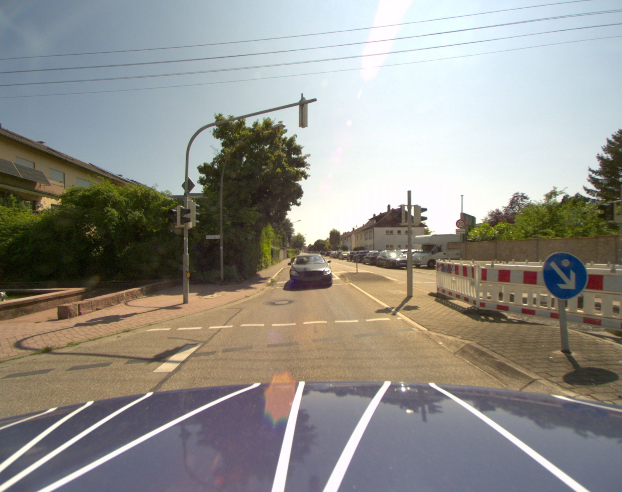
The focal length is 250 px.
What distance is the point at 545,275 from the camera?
3202mm

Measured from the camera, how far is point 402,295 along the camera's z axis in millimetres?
8819

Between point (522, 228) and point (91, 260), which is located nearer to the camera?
point (91, 260)

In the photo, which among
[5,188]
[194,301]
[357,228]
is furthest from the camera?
[357,228]

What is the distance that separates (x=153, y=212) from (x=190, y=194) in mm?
5501

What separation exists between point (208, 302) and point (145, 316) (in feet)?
6.82

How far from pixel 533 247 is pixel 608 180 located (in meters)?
30.4

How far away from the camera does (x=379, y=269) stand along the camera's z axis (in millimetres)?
21701

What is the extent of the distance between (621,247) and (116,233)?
20.0 m

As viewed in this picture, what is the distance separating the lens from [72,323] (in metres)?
6.07

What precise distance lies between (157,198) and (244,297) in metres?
7.64

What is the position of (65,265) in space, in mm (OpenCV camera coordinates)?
(-11671, 910, 11559)

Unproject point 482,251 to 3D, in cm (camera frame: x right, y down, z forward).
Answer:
(983, 33, 1498)

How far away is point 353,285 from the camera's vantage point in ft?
37.1

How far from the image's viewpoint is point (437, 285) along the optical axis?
25.3ft

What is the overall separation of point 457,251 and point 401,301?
17.8m

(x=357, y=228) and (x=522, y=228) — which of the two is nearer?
(x=522, y=228)

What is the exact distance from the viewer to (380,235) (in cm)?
5073

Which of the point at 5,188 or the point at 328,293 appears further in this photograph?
the point at 5,188

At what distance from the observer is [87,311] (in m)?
6.56

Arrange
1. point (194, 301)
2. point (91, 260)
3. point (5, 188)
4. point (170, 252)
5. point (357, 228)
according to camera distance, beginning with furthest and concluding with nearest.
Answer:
1. point (357, 228)
2. point (5, 188)
3. point (91, 260)
4. point (170, 252)
5. point (194, 301)

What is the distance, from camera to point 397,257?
70.8ft

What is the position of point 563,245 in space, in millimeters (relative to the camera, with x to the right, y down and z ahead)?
(10063, 3, 10503)
